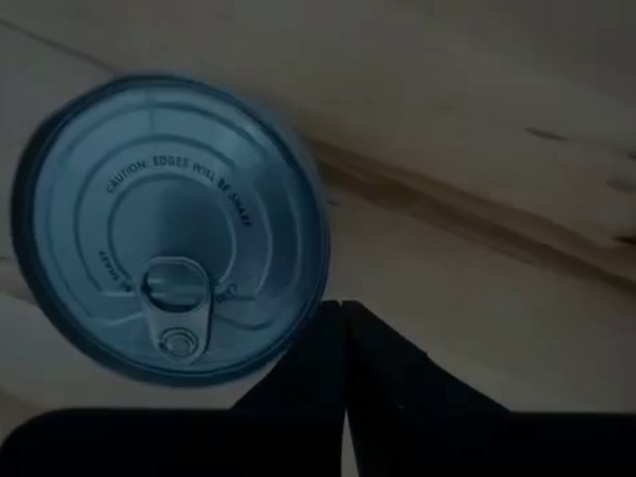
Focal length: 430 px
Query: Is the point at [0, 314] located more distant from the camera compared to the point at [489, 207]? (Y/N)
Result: Y
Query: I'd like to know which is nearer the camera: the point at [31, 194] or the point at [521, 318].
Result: point at [31, 194]
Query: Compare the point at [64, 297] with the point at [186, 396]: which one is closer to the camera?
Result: point at [64, 297]
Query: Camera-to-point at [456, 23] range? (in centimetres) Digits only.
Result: 11.7
